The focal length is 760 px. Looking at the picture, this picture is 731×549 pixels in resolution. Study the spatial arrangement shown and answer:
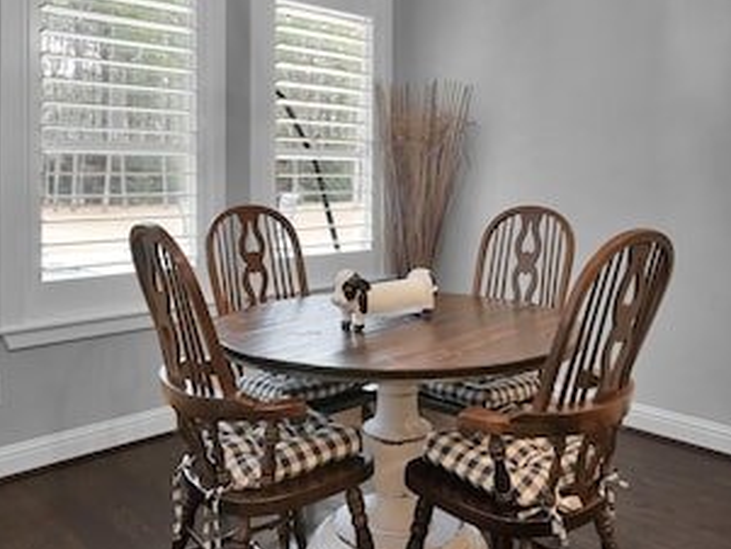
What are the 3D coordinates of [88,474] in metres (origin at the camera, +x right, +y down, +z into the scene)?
(-1.09, 0.78, 3.17)

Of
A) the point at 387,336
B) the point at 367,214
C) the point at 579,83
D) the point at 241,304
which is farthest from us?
the point at 367,214

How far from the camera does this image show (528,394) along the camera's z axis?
2448mm

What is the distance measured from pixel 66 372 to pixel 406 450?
1644 millimetres

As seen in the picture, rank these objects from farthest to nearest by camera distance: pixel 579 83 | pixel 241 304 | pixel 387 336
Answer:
1. pixel 579 83
2. pixel 241 304
3. pixel 387 336

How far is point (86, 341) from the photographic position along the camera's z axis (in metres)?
3.32

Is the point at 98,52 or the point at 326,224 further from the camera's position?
the point at 326,224

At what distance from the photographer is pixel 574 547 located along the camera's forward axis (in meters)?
2.50

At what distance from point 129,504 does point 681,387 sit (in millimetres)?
2330

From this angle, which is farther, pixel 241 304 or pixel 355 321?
pixel 241 304

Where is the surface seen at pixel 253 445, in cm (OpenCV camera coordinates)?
(-28, 43, 204)

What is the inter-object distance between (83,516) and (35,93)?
5.28 feet

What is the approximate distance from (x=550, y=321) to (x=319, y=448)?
0.81 m

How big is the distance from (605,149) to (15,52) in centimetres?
260

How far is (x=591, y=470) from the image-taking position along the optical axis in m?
1.86

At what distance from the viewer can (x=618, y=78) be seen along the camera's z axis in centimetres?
342

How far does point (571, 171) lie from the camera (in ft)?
12.0

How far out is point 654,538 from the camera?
256cm

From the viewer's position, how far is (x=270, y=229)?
3299mm

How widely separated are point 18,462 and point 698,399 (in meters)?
2.83

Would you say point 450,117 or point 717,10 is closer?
point 717,10

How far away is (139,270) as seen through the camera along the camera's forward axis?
184 cm

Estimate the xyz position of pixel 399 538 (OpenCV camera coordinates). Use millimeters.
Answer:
(107, 774, 2360)
